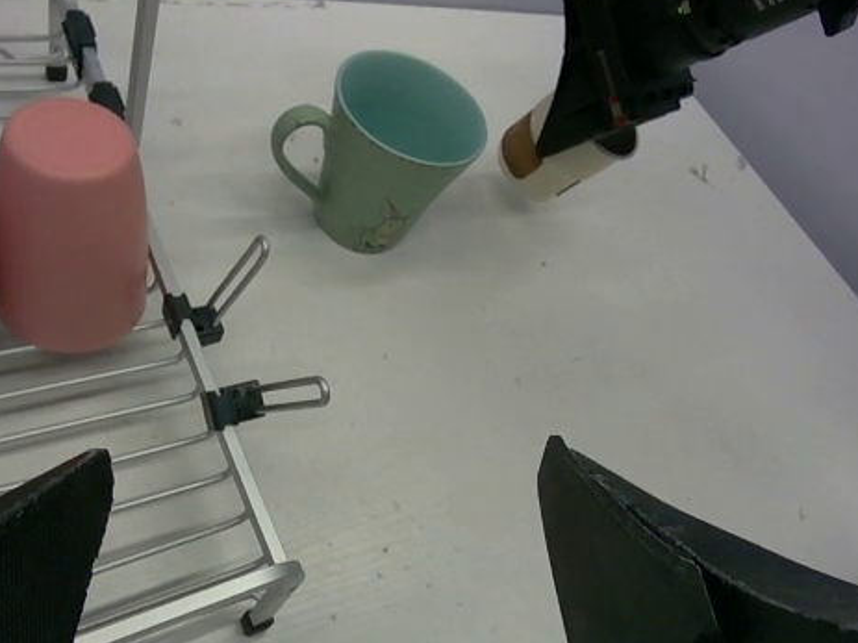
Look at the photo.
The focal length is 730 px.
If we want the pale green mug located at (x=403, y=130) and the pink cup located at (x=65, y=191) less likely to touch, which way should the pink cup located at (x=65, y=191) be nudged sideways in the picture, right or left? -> Left.
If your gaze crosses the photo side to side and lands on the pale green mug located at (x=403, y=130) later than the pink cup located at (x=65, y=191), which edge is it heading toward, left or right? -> Right.
